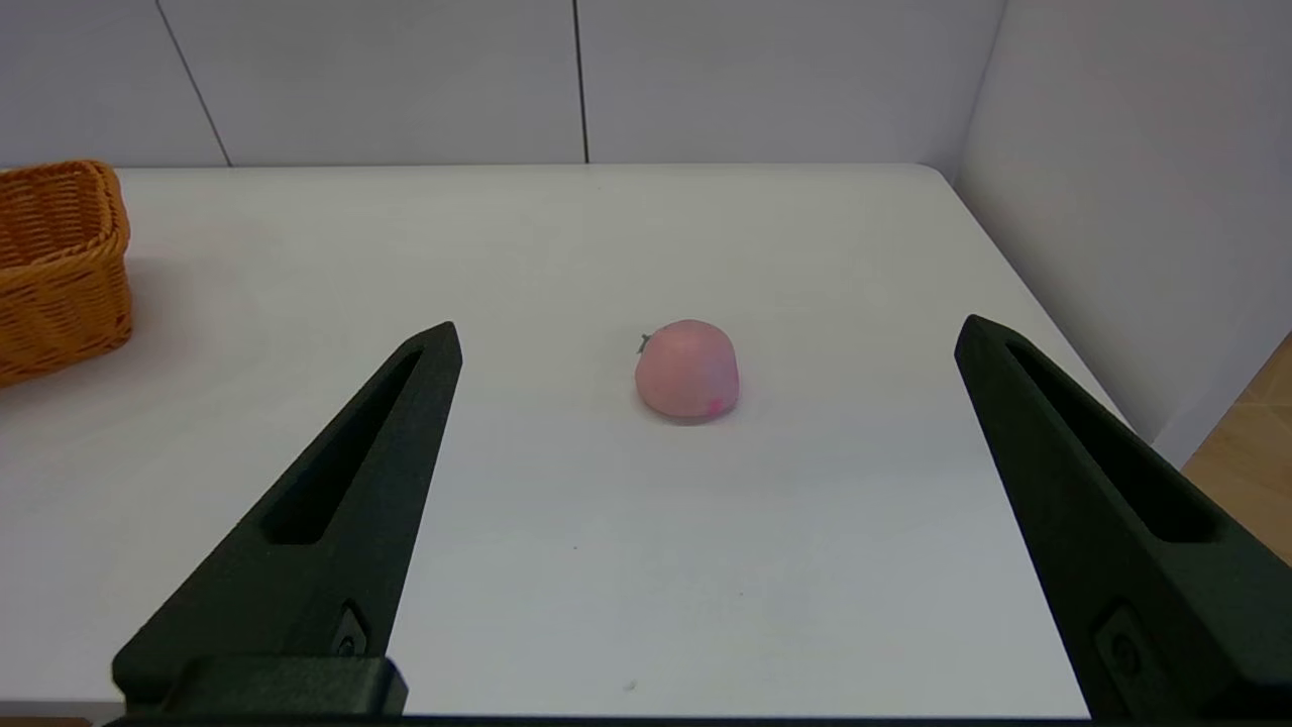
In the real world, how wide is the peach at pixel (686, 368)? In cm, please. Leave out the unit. 6.3
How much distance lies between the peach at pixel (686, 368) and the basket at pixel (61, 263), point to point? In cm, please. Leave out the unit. 41.0
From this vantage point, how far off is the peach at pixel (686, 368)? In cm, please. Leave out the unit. 38.0
